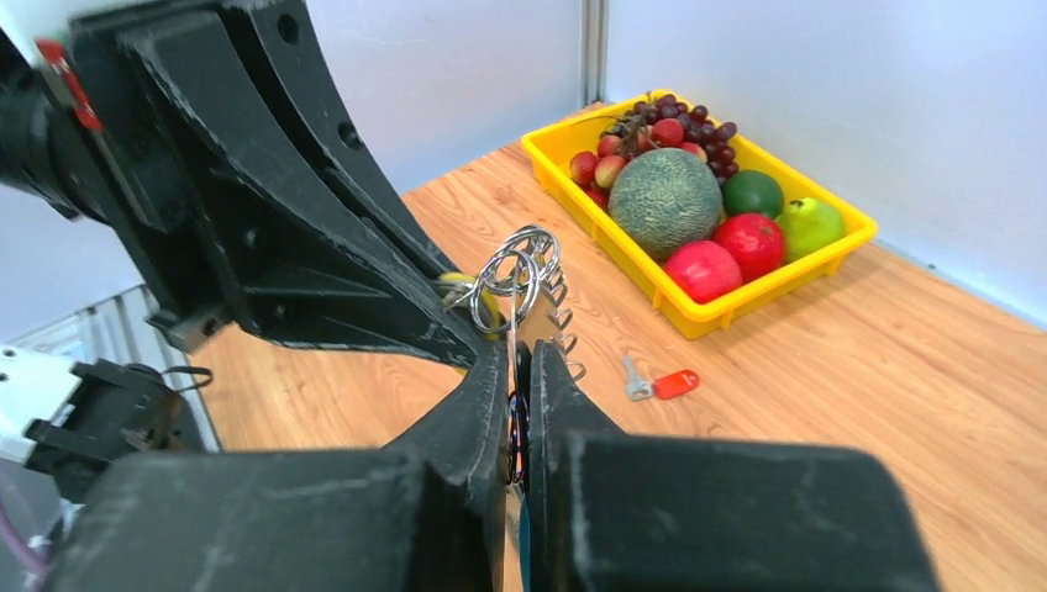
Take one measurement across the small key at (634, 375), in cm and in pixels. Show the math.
True span ~ 4.7 cm
Edge pixels: (628, 356), (642, 399)
Span in pixels = sqrt((642 - 628)**2 + (399 - 356)**2) = 45 px
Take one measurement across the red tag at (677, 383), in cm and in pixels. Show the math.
True span ~ 4.6 cm
Edge pixels: (655, 392), (698, 376)
Span in pixels = sqrt((698 - 655)**2 + (392 - 376)**2) = 46 px
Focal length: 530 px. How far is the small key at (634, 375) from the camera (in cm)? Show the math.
Depth = focal length * true span / span in pixels = 530 * 4.7 / 45 = 55.4 cm
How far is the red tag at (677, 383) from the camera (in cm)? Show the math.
Depth = focal length * true span / span in pixels = 530 * 4.6 / 46 = 53.0 cm
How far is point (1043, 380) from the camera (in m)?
0.49
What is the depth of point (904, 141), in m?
0.57
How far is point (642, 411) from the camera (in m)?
0.50
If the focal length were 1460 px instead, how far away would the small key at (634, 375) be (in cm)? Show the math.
Depth = focal length * true span / span in pixels = 1460 * 4.7 / 45 = 152.5 cm
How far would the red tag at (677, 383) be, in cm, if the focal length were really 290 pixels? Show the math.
Depth = focal length * true span / span in pixels = 290 * 4.6 / 46 = 29.0 cm
